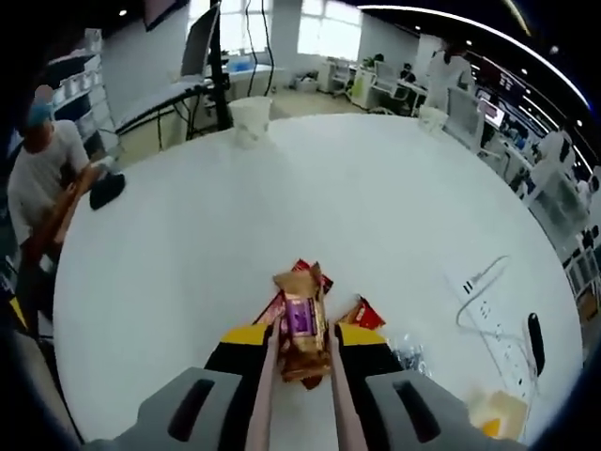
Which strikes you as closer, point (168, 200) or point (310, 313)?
point (310, 313)

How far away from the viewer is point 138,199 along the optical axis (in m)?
0.239

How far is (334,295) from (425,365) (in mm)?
111

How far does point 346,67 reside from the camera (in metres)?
2.815

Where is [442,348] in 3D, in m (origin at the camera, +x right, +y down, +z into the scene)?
(0.137, 0.113, 0.135)

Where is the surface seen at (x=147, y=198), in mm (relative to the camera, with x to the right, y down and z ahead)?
(-245, -54, 240)

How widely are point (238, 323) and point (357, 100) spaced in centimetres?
393.3

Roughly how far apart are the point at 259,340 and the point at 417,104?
363.7cm

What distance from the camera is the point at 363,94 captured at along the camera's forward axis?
2771 mm

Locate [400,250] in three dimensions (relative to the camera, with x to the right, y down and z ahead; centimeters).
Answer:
(11.0, 2.0, 20.7)

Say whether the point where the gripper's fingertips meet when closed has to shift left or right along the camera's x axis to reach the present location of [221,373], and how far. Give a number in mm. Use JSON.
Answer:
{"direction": "left", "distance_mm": 40}

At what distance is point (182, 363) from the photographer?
0.122m

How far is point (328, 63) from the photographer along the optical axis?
298.8cm

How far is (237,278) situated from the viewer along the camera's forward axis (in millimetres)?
178

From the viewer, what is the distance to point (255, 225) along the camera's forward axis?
8.57 inches

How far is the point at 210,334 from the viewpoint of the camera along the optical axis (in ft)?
0.467

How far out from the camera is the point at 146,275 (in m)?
0.167

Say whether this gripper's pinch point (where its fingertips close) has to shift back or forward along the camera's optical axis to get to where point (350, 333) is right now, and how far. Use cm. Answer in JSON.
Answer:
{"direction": "back", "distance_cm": 3.5}

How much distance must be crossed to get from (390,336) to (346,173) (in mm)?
232

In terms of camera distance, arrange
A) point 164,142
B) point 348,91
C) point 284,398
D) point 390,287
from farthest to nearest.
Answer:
1. point 348,91
2. point 164,142
3. point 390,287
4. point 284,398

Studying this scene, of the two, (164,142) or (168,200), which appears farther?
(164,142)

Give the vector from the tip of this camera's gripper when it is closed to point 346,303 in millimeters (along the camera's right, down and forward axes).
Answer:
(28, 8, 41)

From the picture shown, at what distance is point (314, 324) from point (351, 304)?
2.21 inches

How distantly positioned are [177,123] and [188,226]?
1.961 m

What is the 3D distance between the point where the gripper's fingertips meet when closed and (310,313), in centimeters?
0.7

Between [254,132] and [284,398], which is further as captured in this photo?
[254,132]

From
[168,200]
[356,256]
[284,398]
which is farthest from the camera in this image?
[168,200]
